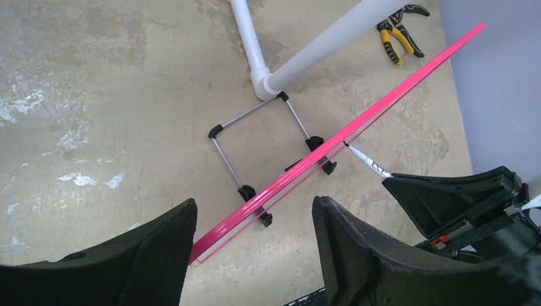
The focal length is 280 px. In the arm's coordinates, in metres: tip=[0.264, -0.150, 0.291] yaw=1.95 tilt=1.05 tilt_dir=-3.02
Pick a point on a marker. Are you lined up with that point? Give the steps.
Marker: pixel (380, 169)
Spot straight below the gripper: (189, 198)
Gap right in the picture ≈ 0.217 m
Gap up in the picture ≈ 0.039 m
Picture right, in the arm's axes = (cos(yaw), sin(yaw)) = (cos(1.95), sin(1.95)) = (-0.370, 0.929)
Picture up, in the arm's axes = (-sin(yaw), cos(yaw)) = (-0.929, -0.370)
Move = gap right · picture right + gap up · picture up = 0.217 · (-0.370, 0.929) + 0.039 · (-0.929, -0.370) = (-0.117, 0.187) m
Target = tip + move = (0.264, -0.150) + (-0.117, 0.187) = (0.147, 0.037) m
Distance to move = √((-0.117)² + 0.187²) = 0.221 m
Lined up (within 0.02 m)? 0.221 ≥ 0.02, so no
